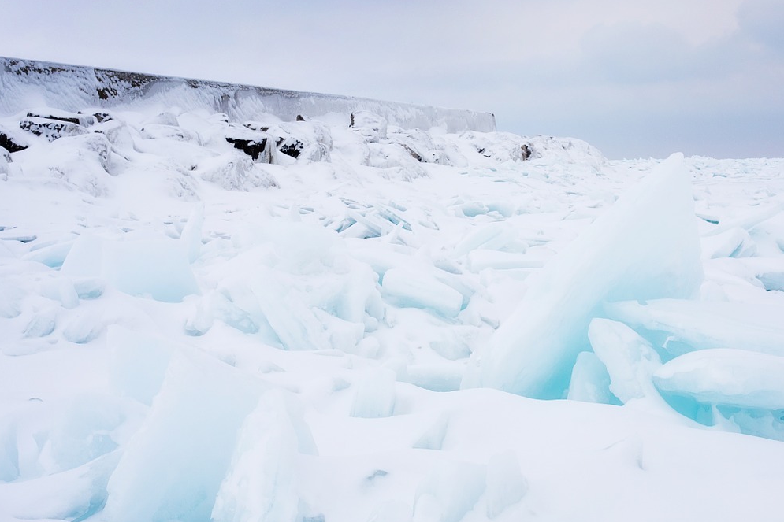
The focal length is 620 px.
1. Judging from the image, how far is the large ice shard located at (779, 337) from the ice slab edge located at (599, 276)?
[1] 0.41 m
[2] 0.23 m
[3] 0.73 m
[3]
